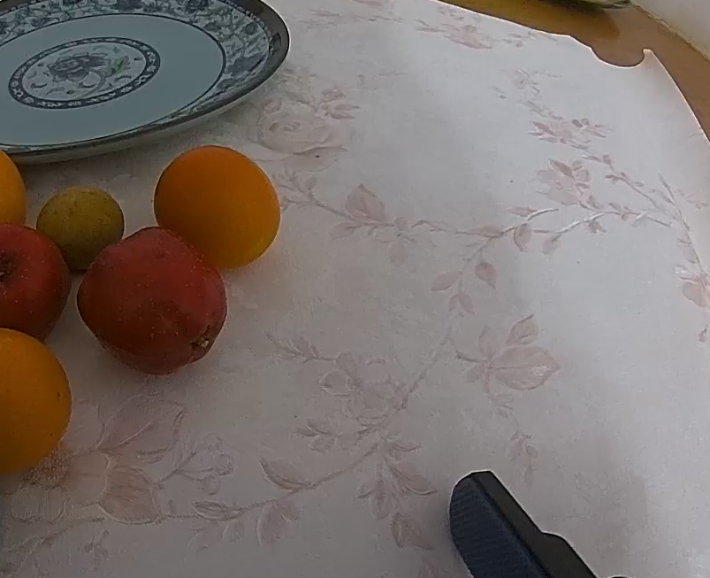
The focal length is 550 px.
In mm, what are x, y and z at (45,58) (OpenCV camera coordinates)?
(-136, -111, 206)

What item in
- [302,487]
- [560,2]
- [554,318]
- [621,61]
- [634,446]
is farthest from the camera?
[560,2]

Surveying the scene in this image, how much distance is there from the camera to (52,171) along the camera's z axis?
0.162 m

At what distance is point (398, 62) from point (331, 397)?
0.187 metres

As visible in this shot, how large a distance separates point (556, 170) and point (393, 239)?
0.091m

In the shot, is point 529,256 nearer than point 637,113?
Yes

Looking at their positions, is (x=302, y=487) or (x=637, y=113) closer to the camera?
(x=302, y=487)

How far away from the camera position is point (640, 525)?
0.397 ft

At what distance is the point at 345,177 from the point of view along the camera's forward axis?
0.186 meters

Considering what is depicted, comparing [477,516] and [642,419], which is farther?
[642,419]

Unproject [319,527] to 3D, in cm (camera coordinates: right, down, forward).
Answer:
(-0.6, 5.1, 10.9)

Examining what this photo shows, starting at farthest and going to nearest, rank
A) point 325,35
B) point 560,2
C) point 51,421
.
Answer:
point 560,2, point 325,35, point 51,421

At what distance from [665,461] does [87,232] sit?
173 millimetres

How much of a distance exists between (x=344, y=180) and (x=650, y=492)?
0.453ft

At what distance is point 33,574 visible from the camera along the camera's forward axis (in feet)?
0.283

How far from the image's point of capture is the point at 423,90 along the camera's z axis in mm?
238

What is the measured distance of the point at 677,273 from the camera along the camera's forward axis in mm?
185

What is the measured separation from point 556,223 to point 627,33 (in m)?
0.375

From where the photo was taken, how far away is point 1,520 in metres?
0.092

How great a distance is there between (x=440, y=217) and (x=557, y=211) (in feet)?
0.165

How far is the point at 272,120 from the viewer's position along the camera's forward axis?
0.663ft

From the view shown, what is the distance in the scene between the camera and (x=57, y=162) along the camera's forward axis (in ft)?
0.540

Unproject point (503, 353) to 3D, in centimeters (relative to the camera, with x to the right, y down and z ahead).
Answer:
(4.2, 1.7, 14.9)
